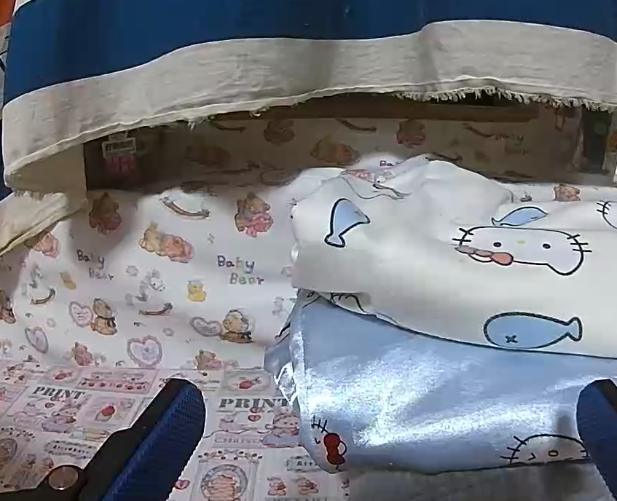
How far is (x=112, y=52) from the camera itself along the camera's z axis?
0.859ft

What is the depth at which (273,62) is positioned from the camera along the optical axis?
0.267 m

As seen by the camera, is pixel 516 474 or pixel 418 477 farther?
pixel 418 477

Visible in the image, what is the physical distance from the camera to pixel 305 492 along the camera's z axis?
222 mm

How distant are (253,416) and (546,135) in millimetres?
350

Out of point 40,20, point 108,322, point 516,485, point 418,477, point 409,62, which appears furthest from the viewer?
point 108,322

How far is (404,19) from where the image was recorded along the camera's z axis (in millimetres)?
312

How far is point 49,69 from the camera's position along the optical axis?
0.788ft

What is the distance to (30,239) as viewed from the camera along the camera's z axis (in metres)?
0.352

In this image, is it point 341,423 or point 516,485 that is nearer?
point 516,485

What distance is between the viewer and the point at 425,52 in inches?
11.44

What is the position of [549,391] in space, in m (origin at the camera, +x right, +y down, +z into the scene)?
(0.078, 0.048, 0.127)

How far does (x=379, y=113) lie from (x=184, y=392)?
1.249ft

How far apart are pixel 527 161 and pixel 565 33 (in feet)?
0.544

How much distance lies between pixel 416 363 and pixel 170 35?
0.790ft

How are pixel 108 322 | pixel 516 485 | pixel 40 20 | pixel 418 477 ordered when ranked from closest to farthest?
pixel 516 485
pixel 418 477
pixel 40 20
pixel 108 322

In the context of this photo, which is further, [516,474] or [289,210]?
[289,210]

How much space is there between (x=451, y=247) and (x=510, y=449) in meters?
0.076

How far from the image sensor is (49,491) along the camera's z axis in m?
0.064

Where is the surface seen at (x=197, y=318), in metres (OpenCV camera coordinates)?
(-0.093, 0.055, 0.359)

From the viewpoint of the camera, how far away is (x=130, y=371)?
35.3 centimetres

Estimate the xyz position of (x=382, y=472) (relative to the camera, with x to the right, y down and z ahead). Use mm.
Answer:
(27, 92, 167)

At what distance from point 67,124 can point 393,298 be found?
237 mm
